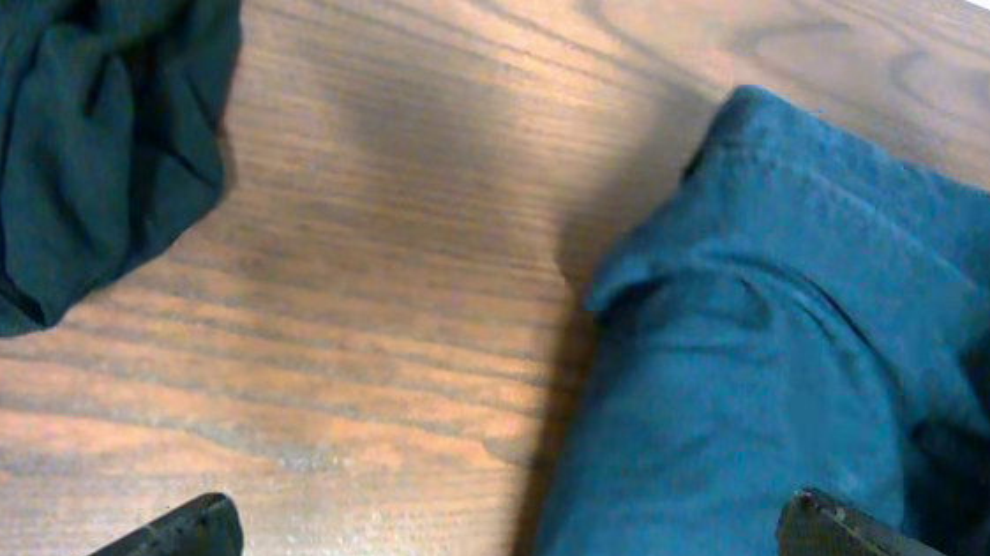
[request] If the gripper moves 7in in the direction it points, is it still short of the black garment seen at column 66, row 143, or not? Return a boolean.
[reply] False
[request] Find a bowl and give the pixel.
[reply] Bowl not visible
